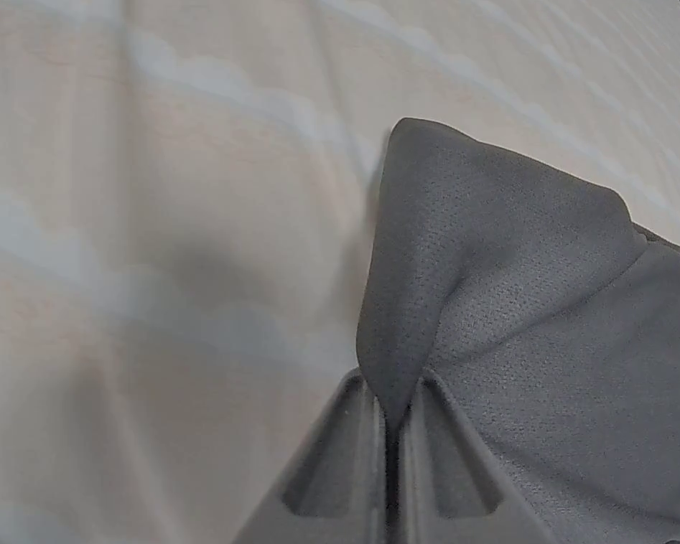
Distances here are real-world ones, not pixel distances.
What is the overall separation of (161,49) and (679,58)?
82.6 cm

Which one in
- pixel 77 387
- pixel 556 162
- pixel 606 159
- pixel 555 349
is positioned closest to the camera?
pixel 77 387

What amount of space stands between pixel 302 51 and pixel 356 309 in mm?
101

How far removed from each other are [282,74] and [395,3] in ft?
0.28

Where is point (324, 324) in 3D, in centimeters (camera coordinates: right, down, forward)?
(-0.5, 1.6, 11.9)

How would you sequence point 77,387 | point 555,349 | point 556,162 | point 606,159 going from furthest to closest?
1. point 606,159
2. point 556,162
3. point 555,349
4. point 77,387

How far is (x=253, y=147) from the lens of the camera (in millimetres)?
118

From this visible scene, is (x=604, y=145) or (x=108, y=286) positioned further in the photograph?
(x=604, y=145)

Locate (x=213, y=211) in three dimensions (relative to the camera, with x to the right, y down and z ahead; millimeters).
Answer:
(-38, -17, 111)

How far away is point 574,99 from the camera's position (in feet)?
0.69

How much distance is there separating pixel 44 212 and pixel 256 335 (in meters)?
0.07

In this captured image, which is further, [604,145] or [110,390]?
[604,145]

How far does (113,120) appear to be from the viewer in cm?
10.1

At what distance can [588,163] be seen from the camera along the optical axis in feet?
0.66

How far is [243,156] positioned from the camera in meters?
0.12

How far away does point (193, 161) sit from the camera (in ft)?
0.36

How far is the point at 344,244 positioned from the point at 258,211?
0.03 metres

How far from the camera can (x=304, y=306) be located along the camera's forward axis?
11.8 cm

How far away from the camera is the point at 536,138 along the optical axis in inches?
7.14

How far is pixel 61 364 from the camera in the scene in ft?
0.29

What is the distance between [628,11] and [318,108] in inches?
22.54

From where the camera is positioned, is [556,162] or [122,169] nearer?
[122,169]

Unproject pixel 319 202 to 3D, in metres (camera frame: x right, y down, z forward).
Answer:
(-0.007, -0.023, 0.125)
